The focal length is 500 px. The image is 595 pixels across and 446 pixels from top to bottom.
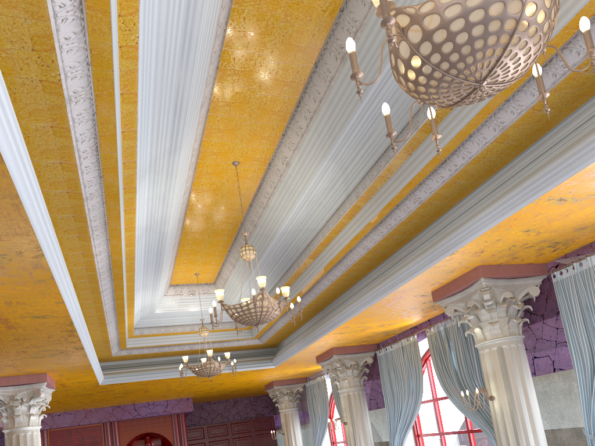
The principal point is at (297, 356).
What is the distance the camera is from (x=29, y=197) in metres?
3.19

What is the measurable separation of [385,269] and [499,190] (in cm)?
252

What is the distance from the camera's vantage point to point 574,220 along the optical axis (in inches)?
197

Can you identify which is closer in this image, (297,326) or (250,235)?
(250,235)

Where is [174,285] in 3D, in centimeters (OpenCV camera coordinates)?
(-253, -147, 1023)

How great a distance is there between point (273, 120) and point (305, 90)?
57 cm

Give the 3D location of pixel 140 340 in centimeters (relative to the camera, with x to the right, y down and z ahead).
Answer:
(-338, -35, 1071)

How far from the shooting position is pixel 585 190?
169 inches

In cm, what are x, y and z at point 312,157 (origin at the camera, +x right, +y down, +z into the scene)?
(17, -223, 558)

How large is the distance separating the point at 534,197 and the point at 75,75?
12.0ft

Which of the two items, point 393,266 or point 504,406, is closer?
point 504,406

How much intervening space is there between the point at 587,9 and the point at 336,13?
1.94 m

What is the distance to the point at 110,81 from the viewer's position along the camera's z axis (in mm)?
3146

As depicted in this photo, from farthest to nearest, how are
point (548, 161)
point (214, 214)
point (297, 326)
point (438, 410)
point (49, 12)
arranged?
point (297, 326) > point (438, 410) > point (214, 214) > point (548, 161) > point (49, 12)

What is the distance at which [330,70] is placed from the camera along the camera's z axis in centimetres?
459

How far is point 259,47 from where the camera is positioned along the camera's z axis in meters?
4.40

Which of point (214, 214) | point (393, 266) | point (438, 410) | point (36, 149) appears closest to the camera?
point (36, 149)

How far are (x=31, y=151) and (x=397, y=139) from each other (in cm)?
323

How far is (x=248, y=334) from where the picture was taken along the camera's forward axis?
1149 centimetres

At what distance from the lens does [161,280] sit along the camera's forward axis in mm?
8626

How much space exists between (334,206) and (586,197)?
2849mm

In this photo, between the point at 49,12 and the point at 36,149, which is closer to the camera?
the point at 49,12

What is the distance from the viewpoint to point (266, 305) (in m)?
5.59
